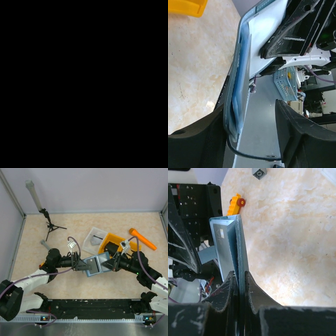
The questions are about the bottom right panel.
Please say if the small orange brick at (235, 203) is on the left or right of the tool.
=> left
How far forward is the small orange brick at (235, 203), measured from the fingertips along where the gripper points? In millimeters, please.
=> 371 mm
